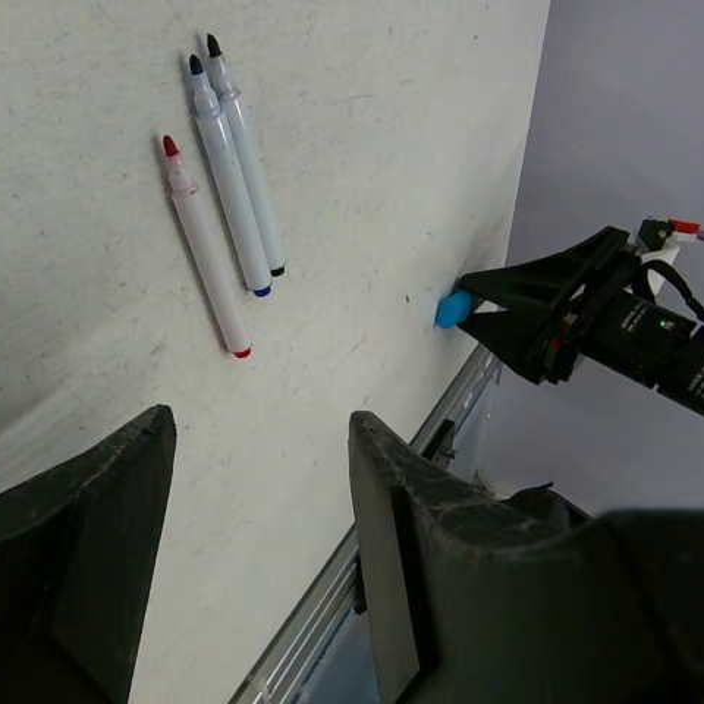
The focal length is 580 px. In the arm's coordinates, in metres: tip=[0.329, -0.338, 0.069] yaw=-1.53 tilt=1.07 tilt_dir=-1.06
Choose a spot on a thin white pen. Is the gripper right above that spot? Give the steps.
Thin white pen: at (213, 125)
Where the gripper would land: (114, 371)
Gap right in the picture ≈ 0.042 m
Gap up in the picture ≈ 0.066 m
Picture right, in the arm's axes = (cos(yaw), sin(yaw)) = (cos(-1.53), sin(-1.53)) = (0.041, -0.999)
Picture up, in the arm's axes = (-sin(yaw), cos(yaw)) = (0.999, 0.041)
Move = gap right · picture right + gap up · picture up = 0.042 · (0.041, -0.999) + 0.066 · (0.999, 0.041) = (0.068, -0.039) m
New position = tip + move = (0.329, -0.338) + (0.068, -0.039) = (0.397, -0.377) m
Length of the move = √(0.068² + (-0.039)²) = 0.078 m
Lined up (within 0.02 m)? 0.078 ≥ 0.02, so no
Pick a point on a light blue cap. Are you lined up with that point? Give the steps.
Light blue cap: at (455, 308)
Where the gripper would land: (114, 371)
Gap right in the picture ≈ 0.329 m
Gap up in the picture ≈ -0.092 m (measured in the arm's xy plane; from this camera angle, the point appears above the landing spot)
Picture right, in the arm's axes = (cos(yaw), sin(yaw)) = (cos(-1.53), sin(-1.53)) = (0.041, -0.999)
Picture up, in the arm's axes = (-sin(yaw), cos(yaw)) = (0.999, 0.041)
Move = gap right · picture right + gap up · picture up = 0.329 · (0.041, -0.999) + (-0.092) · (0.999, 0.041) = (-0.078, -0.332) m
New position = tip + move = (0.329, -0.338) + (-0.078, -0.332) = (0.251, -0.670) m
Length of the move = √((-0.078)² + (-0.332)²) = 0.341 m
Lined up (within 0.02 m)? 0.341 ≥ 0.02, so no
